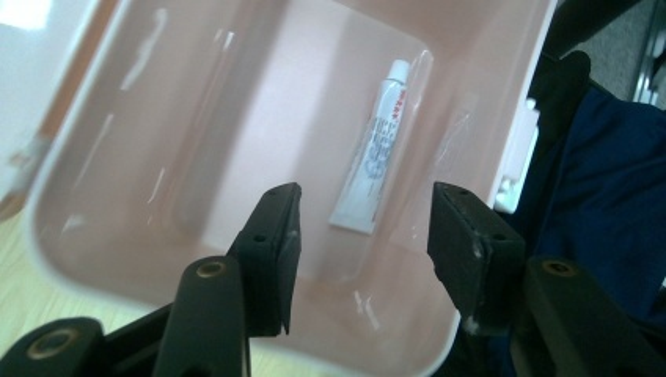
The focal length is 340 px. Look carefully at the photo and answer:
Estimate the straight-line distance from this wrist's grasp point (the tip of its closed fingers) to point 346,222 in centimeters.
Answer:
13.7

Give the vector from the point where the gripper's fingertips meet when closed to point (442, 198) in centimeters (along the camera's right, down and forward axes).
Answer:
(2.0, -0.5, -2.1)

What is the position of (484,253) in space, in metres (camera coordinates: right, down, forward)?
(0.032, 0.014, 0.072)

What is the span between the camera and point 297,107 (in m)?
0.252

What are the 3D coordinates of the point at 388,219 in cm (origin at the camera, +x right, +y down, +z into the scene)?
(4.2, 2.3, 25.7)

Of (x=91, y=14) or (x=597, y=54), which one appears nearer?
(x=91, y=14)

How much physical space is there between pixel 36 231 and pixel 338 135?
18.6 cm

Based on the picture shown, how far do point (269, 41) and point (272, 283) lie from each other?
22.1cm

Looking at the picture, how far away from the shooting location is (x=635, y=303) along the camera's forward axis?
0.284 meters

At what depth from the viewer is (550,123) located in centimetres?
33.7

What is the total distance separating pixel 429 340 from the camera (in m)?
0.140

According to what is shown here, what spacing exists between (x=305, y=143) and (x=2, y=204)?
6.70 inches

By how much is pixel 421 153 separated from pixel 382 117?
0.129ft

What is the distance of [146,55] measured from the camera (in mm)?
152

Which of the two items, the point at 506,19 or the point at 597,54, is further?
the point at 597,54

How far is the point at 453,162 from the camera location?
191 mm

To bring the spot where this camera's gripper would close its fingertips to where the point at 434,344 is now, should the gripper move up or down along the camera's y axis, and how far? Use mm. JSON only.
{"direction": "down", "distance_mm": 55}

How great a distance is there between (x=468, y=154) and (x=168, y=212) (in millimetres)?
196

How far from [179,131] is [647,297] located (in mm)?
394

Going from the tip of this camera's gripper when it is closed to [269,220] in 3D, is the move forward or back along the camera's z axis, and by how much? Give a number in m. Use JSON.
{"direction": "back", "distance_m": 0.030}

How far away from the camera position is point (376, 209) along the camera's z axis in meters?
0.251

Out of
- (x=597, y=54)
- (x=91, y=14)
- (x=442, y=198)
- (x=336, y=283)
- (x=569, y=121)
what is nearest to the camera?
(x=442, y=198)

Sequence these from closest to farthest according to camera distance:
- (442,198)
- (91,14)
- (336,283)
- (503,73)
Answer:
(442,198), (91,14), (503,73), (336,283)

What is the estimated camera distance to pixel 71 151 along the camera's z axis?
4.62 inches

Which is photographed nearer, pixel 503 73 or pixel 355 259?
pixel 503 73

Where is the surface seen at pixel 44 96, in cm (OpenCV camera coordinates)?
(-9.8, -3.1, 11.5)

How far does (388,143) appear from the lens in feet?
0.812
